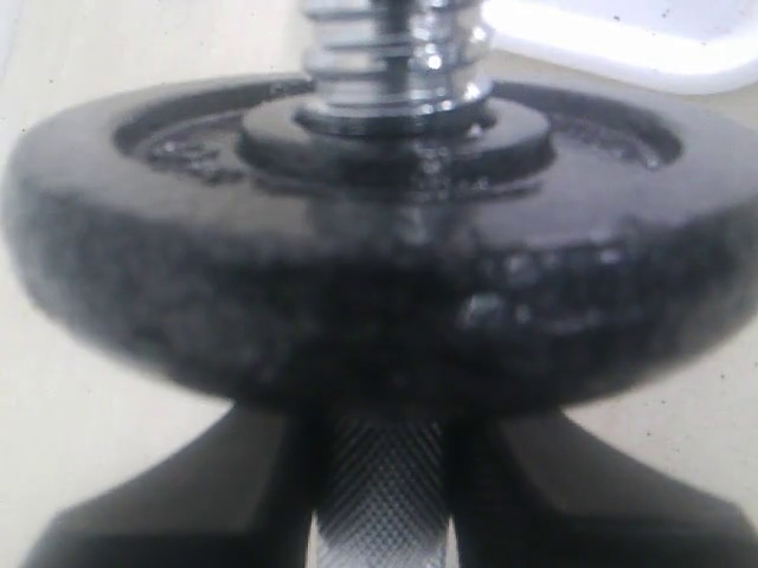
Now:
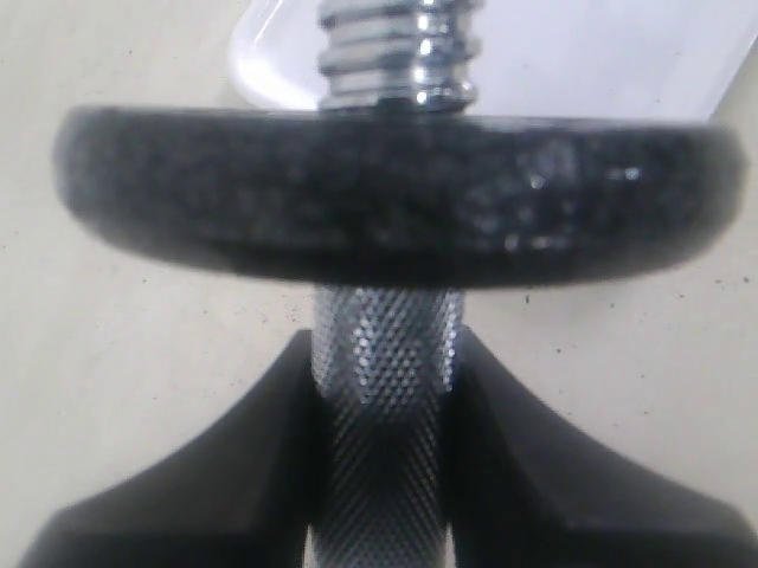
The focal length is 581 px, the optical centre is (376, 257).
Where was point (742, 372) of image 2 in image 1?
out of view
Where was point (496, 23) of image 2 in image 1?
out of view
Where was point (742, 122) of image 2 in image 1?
out of view
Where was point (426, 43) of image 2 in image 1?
moved
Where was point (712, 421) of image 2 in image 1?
out of view
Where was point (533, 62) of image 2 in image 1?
out of view
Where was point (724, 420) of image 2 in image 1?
out of view
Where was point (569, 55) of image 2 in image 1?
out of view
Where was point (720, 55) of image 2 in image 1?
out of view
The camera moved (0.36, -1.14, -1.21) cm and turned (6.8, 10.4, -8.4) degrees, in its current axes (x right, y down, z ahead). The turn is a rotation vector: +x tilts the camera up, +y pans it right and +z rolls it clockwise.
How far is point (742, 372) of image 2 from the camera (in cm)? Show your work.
Match in image 1: out of view, so can't triangulate
Depth by eye ≈ 18.3 cm
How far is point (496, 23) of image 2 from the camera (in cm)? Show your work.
Match in image 1: out of view, so can't triangulate
Depth by eye ≈ 25.7 cm
